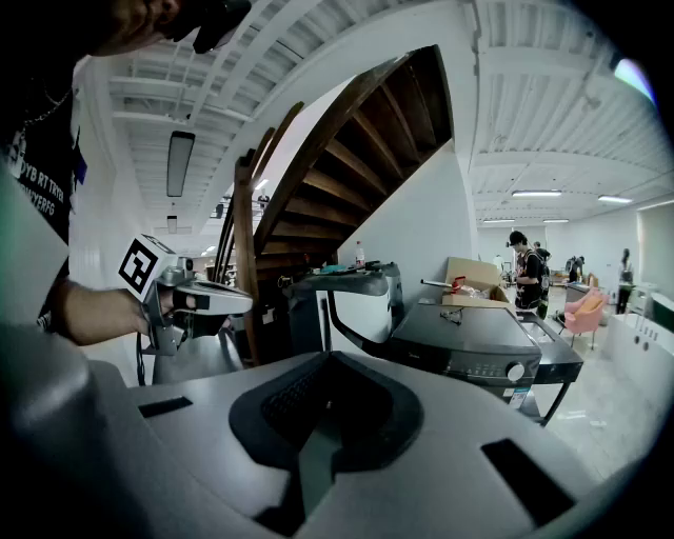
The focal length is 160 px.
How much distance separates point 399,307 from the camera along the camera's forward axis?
5.347 ft

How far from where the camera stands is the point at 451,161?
1.408 metres

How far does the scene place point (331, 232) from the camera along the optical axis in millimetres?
2014

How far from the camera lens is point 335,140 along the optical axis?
37.48 inches

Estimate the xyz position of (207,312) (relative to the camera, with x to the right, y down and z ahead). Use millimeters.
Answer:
(-147, 47, 155)

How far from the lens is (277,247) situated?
1687mm

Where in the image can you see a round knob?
(515, 372)

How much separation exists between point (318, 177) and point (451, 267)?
165.6 cm

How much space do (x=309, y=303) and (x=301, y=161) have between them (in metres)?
0.995

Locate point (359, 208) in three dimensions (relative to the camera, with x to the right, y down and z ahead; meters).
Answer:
(0.327, -0.792, 1.881)

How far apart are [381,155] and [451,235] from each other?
1188 millimetres

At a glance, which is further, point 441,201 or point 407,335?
point 441,201

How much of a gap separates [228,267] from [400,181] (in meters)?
2.591

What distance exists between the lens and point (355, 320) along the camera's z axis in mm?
885

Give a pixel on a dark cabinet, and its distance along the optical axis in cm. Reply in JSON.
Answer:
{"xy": [348, 300], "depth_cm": 89.0}

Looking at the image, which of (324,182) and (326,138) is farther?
(324,182)

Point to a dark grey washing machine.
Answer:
(479,348)

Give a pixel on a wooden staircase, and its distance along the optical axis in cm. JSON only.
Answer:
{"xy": [348, 159], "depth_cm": 109.1}

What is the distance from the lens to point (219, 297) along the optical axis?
0.160 metres

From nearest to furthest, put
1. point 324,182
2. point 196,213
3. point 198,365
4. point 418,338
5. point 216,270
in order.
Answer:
point 418,338
point 324,182
point 198,365
point 216,270
point 196,213

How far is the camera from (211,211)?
2399mm
